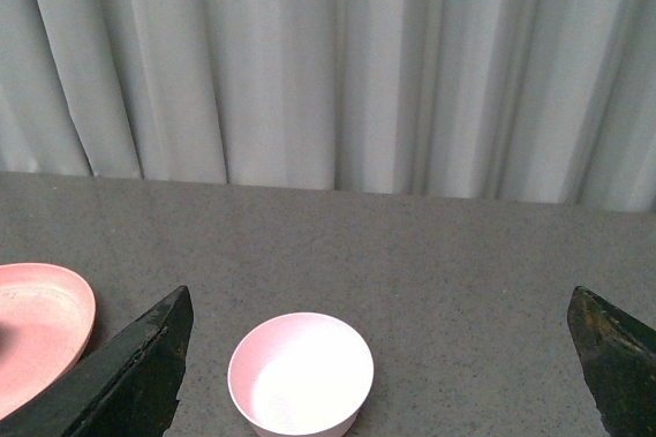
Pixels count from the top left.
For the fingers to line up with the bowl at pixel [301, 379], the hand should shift 3.9 cm to the left.
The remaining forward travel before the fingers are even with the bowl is 20.5 cm.
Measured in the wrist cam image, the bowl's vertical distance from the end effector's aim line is 29.1 cm down.
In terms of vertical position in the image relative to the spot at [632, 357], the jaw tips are further up.
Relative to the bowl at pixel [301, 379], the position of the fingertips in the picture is higher.
